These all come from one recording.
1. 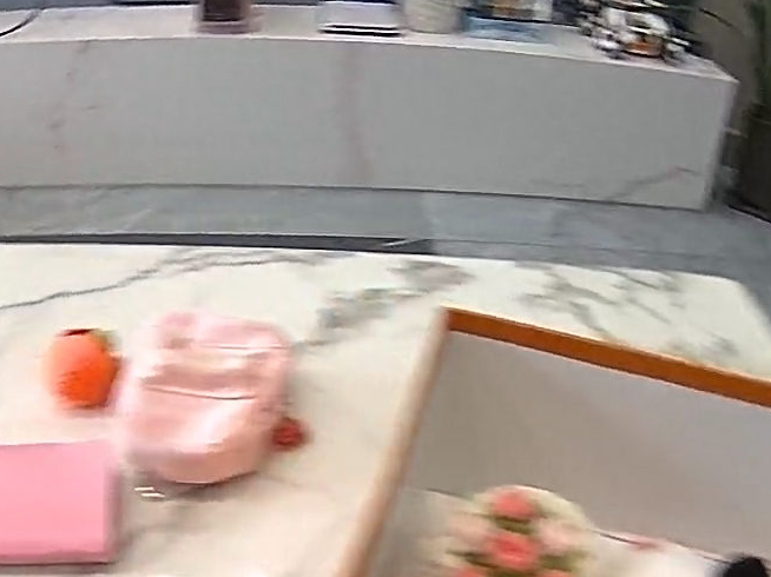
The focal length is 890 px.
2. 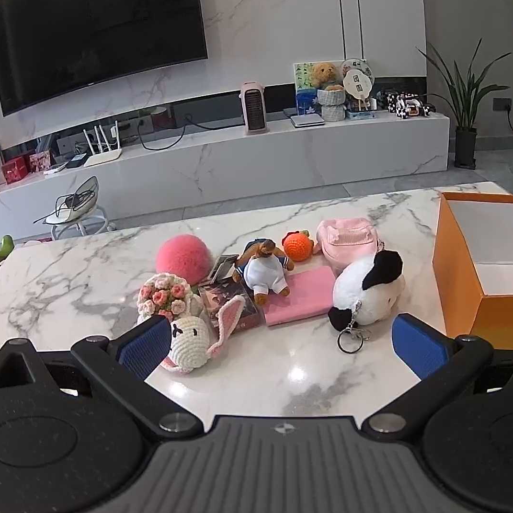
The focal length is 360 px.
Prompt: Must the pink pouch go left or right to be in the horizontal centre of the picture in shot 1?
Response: right

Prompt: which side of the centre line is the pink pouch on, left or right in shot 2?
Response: right

